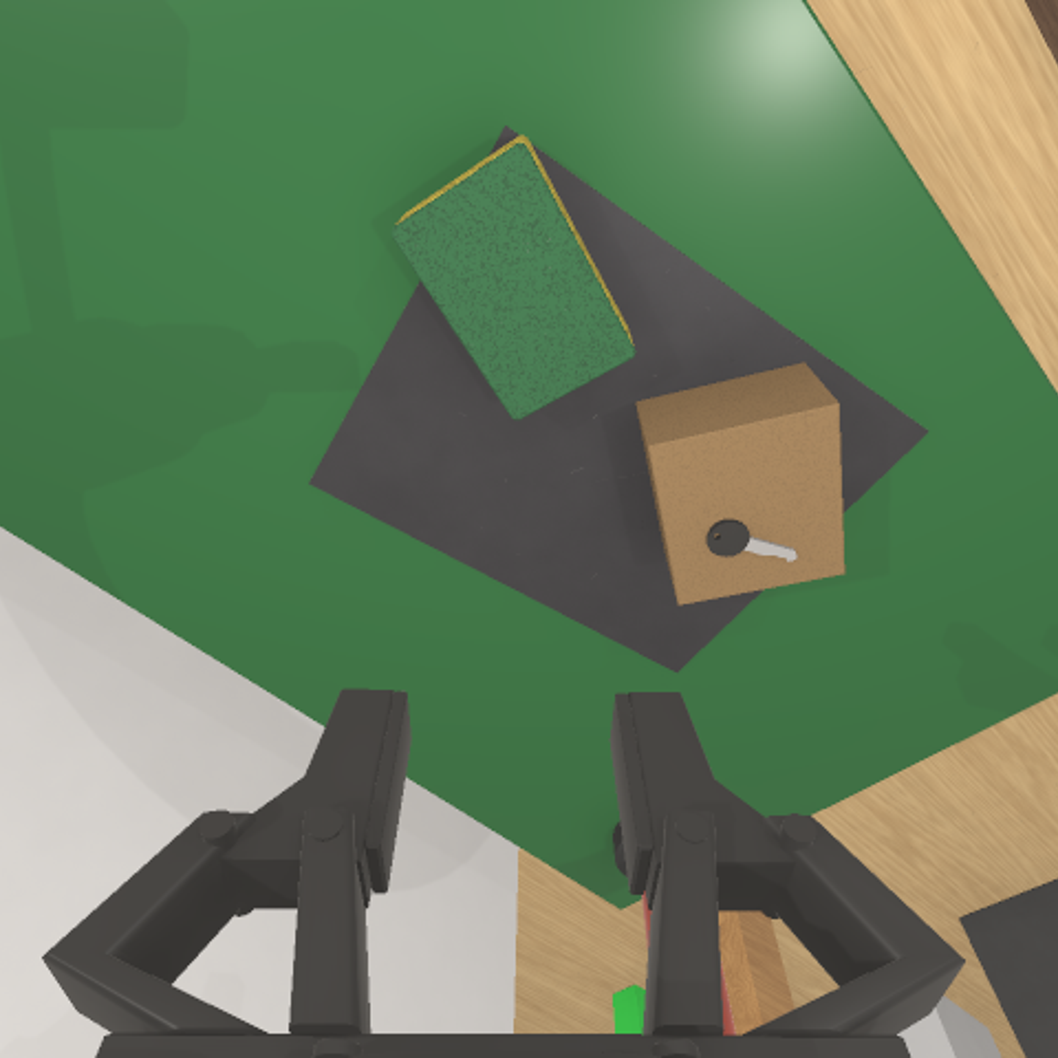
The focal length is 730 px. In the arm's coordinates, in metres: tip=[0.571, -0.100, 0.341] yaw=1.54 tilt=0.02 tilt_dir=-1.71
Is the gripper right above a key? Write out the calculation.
Key: at (741, 541)
Where the gripper would land: (528, 303)
Offset right in the picture ≈ 0.116 m
Offset up in the picture ≈ -0.114 m
Picture right, in the arm's axes = (cos(yaw), sin(yaw)) = (cos(1.54), sin(1.54)) = (0.031, 1.000)
Picture up, in the arm's axes = (-sin(yaw), cos(yaw)) = (-1.000, 0.031)
Move = offset right * picture right + offset up * picture up = 0.116 * (0.031, 1.000) + (-0.114) * (-1.000, 0.031) = (0.118, 0.112) m
New position = tip + move = (0.571, -0.100) + (0.118, 0.112) = (0.689, 0.012) m
Distance to move = sqrt(0.118^2 + 0.112^2) = 0.163 m
Lined up (within 0.02 m)? 0.163 >= 0.02, so no
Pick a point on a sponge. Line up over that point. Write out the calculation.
Sponge: at (514, 281)
Where the gripper would land: (528, 303)
Offset right in the picture ≈ -0.006 m
Offset up in the picture ≈ 0.011 m
Picture right, in the arm's axes = (cos(yaw), sin(yaw)) = (cos(1.54), sin(1.54)) = (0.031, 1.000)
Picture up, in the arm's axes = (-sin(yaw), cos(yaw)) = (-1.000, 0.031)
Move = offset right * picture right + offset up * picture up = -0.006 * (0.031, 1.000) + 0.011 * (-1.000, 0.031) = (-0.011, -0.006) m
New position = tip + move = (0.571, -0.100) + (-0.011, -0.006) = (0.560, -0.106) m
Distance to move = sqrt((-0.011)^2 + (-0.006)^2) = 0.013 m
Already lined up (within 0.02 m)? 0.013 < 0.02, so yes
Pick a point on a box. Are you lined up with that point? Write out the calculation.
Box: at (748, 477)
Where the gripper would land: (528, 303)
Offset right in the picture ≈ 0.113 m
Offset up in the picture ≈ -0.079 m
Picture right, in the arm's axes = (cos(yaw), sin(yaw)) = (cos(1.54), sin(1.54)) = (0.031, 1.000)
Picture up, in the arm's axes = (-sin(yaw), cos(yaw)) = (-1.000, 0.031)
Move = offset right * picture right + offset up * picture up = 0.113 * (0.031, 1.000) + (-0.079) * (-1.000, 0.031) = (0.083, 0.111) m
New position = tip + move = (0.571, -0.100) + (0.083, 0.111) = (0.654, 0.011) m
Distance to move = sqrt(0.083^2 + 0.111^2) = 0.139 m
Lined up (within 0.02 m)? 0.139 >= 0.02, so no
